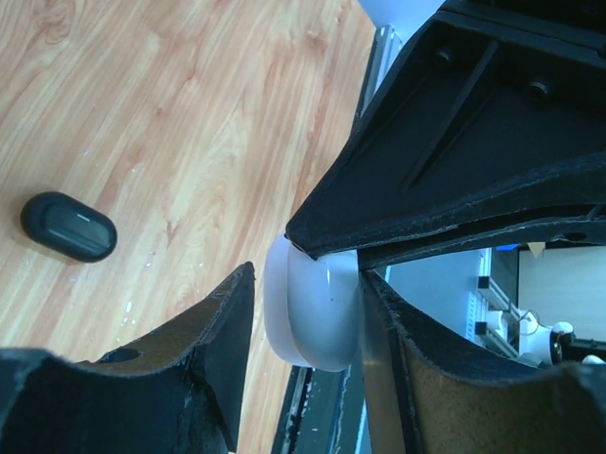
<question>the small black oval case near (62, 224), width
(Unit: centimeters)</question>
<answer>3.8 cm</answer>
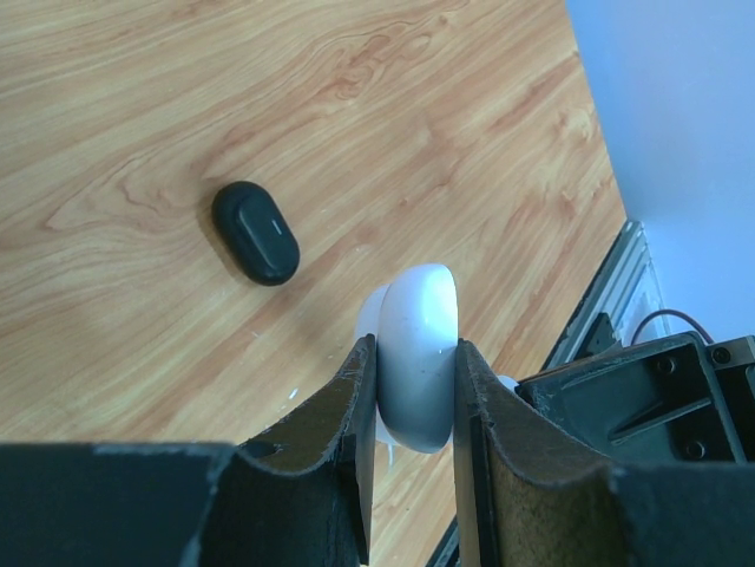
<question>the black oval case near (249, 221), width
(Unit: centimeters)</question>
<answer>3.7 cm</answer>
